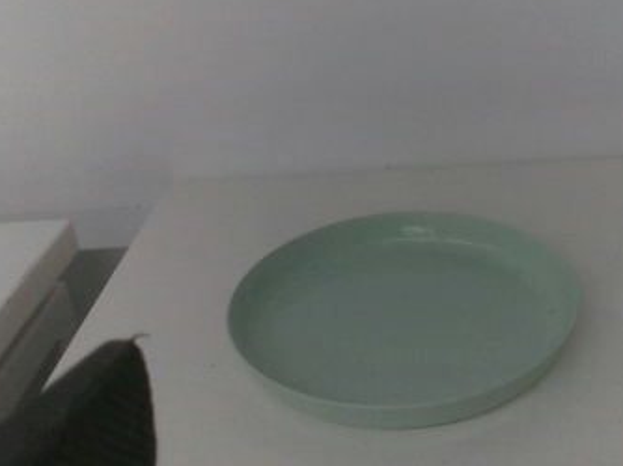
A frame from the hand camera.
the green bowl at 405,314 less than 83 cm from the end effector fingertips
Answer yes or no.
Yes.
